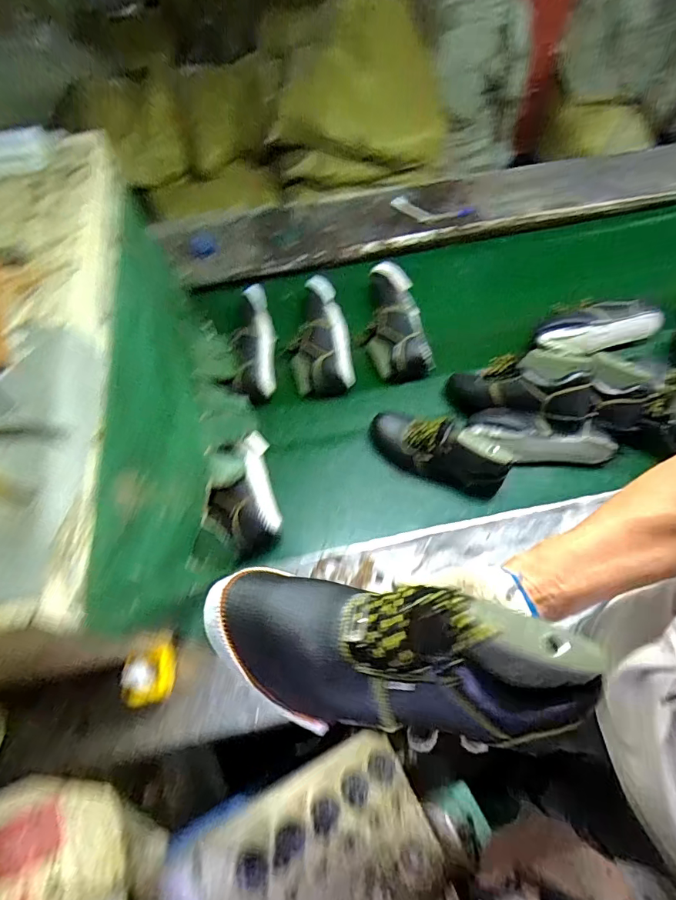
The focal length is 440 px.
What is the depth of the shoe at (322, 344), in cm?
101.8
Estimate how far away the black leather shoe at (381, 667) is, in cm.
34.7
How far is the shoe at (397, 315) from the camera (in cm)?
101.5
